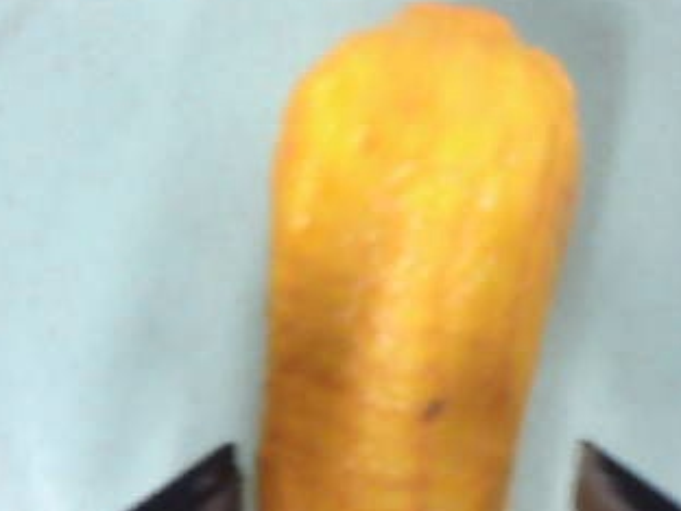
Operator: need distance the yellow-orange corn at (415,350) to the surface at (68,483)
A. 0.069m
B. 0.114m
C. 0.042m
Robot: A.
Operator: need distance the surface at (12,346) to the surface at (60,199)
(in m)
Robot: 0.024m
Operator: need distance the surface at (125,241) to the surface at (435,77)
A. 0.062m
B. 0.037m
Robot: A.
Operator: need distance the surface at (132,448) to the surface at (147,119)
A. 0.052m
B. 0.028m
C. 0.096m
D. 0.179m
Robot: A.
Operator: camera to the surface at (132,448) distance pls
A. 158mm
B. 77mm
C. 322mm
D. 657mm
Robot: A.
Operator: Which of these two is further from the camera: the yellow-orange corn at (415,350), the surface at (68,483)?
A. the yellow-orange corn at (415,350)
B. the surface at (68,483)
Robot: B.
